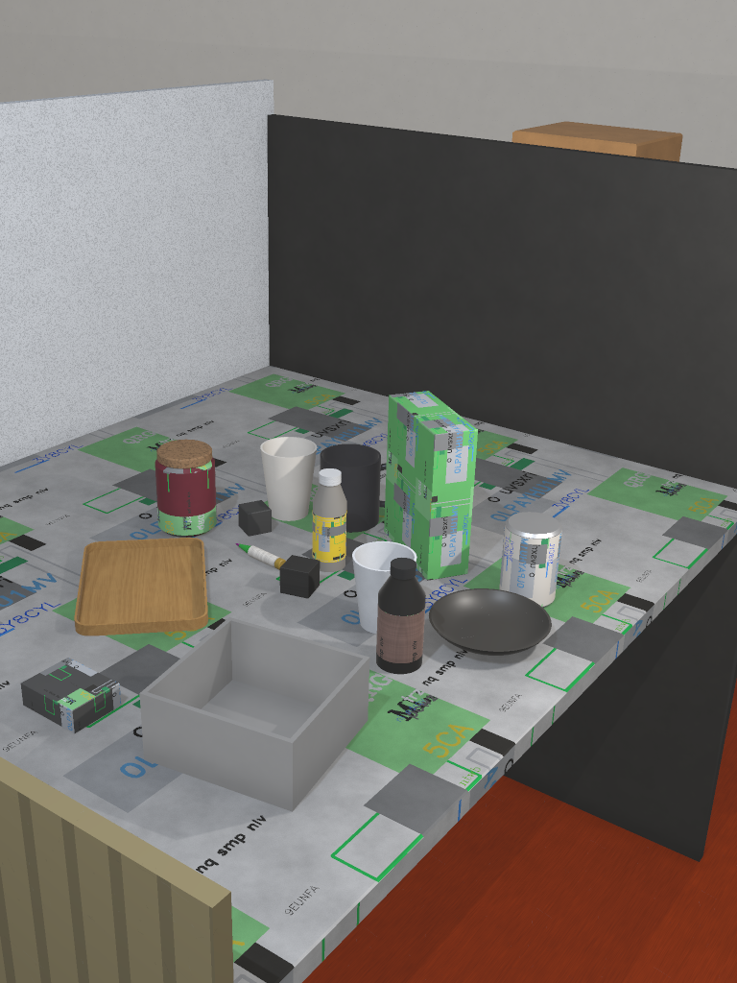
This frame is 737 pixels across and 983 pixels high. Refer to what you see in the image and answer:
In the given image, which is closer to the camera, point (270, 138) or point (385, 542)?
point (385, 542)

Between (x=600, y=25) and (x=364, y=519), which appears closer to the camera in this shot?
(x=364, y=519)

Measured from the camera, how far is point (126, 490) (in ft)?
5.955

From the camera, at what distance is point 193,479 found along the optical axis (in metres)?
1.631

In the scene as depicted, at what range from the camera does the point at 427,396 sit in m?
1.613

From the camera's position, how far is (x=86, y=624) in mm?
1417

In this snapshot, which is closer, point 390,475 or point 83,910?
point 83,910

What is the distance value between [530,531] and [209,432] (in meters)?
0.770

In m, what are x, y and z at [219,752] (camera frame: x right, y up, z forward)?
(-0.149, -0.260, 1.151)

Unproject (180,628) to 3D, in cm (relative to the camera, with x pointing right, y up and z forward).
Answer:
(-23.4, -17.0, 143.6)

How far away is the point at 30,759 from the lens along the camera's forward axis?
1.199m

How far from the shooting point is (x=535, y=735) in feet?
4.244

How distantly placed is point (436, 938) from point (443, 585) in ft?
2.512

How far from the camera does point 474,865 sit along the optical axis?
2.146 metres

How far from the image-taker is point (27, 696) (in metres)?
1.274

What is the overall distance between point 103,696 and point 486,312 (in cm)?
108.0

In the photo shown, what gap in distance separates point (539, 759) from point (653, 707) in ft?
1.002
